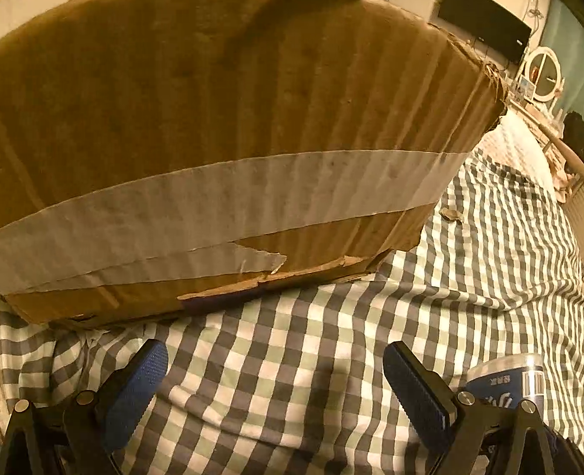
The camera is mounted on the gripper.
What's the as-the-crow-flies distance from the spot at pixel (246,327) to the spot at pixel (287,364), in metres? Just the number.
0.030

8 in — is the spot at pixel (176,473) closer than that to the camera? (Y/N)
Y

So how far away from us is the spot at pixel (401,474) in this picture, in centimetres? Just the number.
9.3

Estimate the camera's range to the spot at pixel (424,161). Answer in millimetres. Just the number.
82

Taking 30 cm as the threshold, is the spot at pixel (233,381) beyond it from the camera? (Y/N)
N

